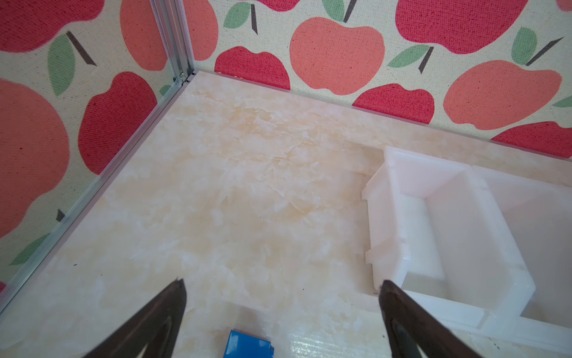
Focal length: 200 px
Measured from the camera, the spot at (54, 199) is 27.5 centimetres away.
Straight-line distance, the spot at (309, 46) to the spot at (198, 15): 23.0 centimetres.
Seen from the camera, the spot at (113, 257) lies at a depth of 23.1 centimetres.
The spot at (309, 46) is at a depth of 40.6 centimetres.
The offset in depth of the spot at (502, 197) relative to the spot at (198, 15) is -11.2 centimetres.
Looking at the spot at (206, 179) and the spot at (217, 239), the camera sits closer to the spot at (217, 239).
